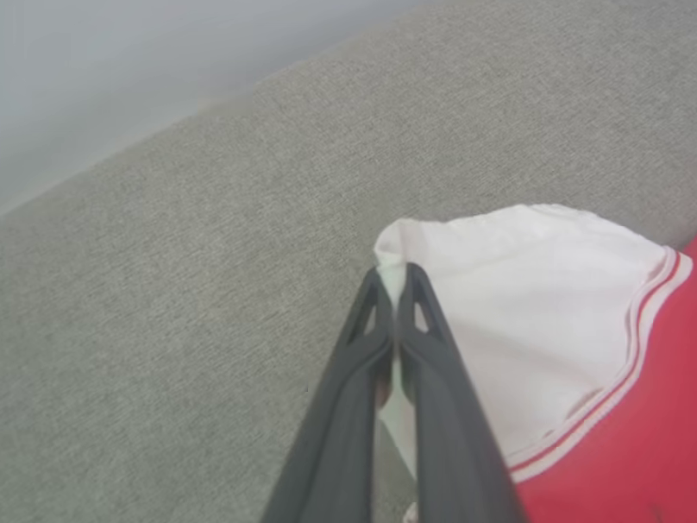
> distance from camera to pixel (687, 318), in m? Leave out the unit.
0.188
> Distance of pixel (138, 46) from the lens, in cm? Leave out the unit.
39.8
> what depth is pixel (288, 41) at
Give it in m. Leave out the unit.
0.456
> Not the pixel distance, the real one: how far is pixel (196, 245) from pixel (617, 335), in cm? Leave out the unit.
22.3
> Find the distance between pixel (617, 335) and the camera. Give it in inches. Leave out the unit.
7.3
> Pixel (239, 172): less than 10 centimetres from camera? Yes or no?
No.
